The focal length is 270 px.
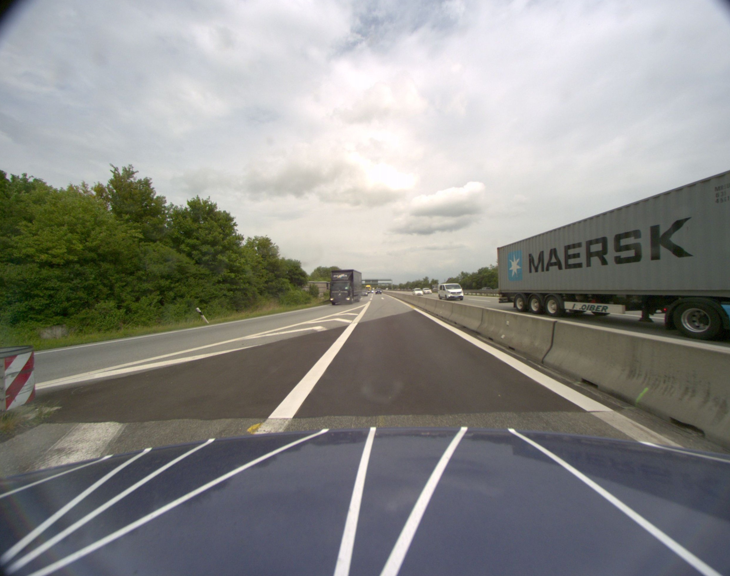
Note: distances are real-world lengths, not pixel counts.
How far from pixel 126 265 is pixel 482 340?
18.5 meters

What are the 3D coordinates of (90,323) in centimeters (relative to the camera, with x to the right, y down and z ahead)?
(-1324, 175, 1343)

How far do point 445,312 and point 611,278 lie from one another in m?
6.26

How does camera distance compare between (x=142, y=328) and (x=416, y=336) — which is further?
(x=142, y=328)

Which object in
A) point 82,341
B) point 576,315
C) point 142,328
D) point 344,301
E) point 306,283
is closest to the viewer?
point 82,341

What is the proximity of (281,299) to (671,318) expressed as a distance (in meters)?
29.0

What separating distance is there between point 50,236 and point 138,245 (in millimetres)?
4290

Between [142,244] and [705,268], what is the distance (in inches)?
1021

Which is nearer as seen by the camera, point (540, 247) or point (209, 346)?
point (209, 346)

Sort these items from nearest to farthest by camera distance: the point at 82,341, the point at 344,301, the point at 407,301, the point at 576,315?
the point at 82,341, the point at 576,315, the point at 344,301, the point at 407,301

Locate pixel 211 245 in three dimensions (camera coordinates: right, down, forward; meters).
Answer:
(-13.72, -3.76, 24.73)

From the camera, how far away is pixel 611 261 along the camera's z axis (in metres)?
8.83

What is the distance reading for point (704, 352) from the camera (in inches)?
227

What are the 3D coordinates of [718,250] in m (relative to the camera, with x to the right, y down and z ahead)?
(9.28, -0.99, 6.77)

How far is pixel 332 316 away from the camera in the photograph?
16976 millimetres

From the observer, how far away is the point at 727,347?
599 centimetres

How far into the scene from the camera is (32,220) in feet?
45.9

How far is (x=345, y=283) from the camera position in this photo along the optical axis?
97.8 feet

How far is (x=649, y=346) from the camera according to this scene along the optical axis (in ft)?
20.7

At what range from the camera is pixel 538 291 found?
42.7ft

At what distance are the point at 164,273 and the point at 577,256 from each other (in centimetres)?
2169

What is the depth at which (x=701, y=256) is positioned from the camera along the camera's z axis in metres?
6.80

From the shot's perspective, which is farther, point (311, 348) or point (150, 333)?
point (150, 333)
